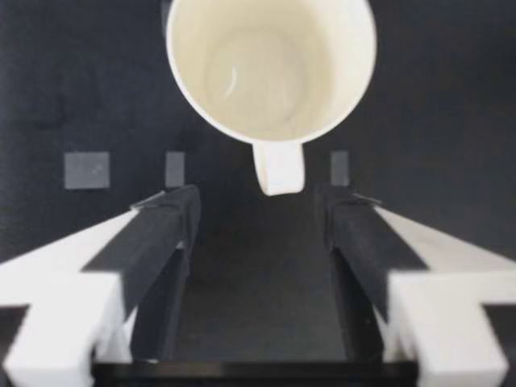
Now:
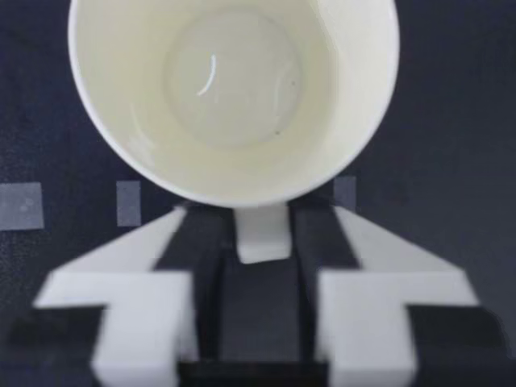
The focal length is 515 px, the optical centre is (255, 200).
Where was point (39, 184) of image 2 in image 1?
[108, 153]
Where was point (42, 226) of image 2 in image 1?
[107, 186]
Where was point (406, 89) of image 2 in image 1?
[385, 88]
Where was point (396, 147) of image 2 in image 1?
[377, 131]
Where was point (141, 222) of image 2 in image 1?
[184, 184]
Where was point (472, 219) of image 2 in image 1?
[436, 188]
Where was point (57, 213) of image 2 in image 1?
[120, 175]
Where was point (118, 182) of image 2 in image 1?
[168, 153]
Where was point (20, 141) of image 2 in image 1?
[95, 120]
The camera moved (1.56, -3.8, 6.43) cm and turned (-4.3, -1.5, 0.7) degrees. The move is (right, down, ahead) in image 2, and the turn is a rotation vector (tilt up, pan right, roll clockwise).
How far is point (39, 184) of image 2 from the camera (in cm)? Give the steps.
Same point in image 1: (108, 153)
Lens distortion: small
Corrected for the turn = (108, 153) rotated by (4.3, 1.5, -0.7) degrees = (120, 116)
Disparity in x = 120 - 39 = 81 px
Pixels from centre = 120 - 255 = -135 px
Depth = (focal length × move right - pixels from centre × move ahead) / disparity = (515 × 1.56 - (-135) × 6.43) / 81 = (803.4 - (-868.05)) / 81 = 1671.45 / 81 = 20.6 cm
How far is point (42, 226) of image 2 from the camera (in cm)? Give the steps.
Same point in image 1: (107, 186)
Lens distortion: small
Corrected for the turn = (107, 186) rotated by (4.3, 1.5, -0.7) degrees = (120, 149)
Disparity in x = 120 - 42 = 78 px
Pixels from centre = 120 - 255 = -135 px
Depth = (focal length × move right - pixels from centre × move ahead) / disparity = (515 × 1.56 - (-135) × 6.43) / 78 = (803.4 - (-868.05)) / 78 = 1671.45 / 78 = 21.4 cm
